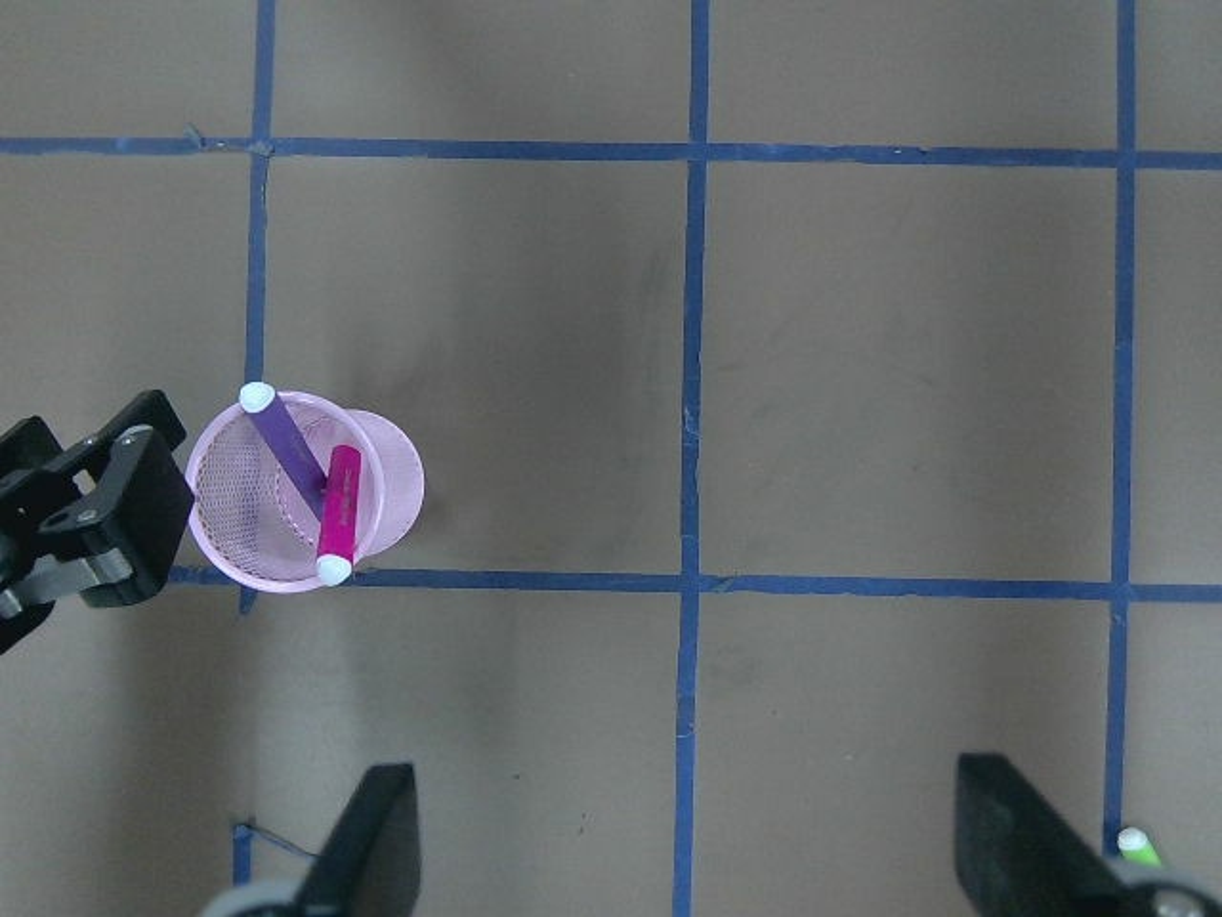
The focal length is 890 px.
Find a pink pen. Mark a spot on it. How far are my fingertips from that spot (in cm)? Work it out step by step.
Where the fingertips would meet: at (680, 778), depth ≈ 16.0 cm
Pink pen: at (337, 539), depth ≈ 37.9 cm
Forward = object depth - fingertip depth = 37.9 - 16.0 = 21.9 cm
Right of the fingertips ≈ -13.0 cm
Down from the fingertips ≈ -2.3 cm
Distance = sqrt(forward^2 + right^2 + down^2) = sqrt(21.9^2 + (-13.0)^2 + (-2.3)^2) = 25.6 cm
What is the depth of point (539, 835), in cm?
49.6
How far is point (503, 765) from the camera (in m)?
0.497
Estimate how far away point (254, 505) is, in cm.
45.6
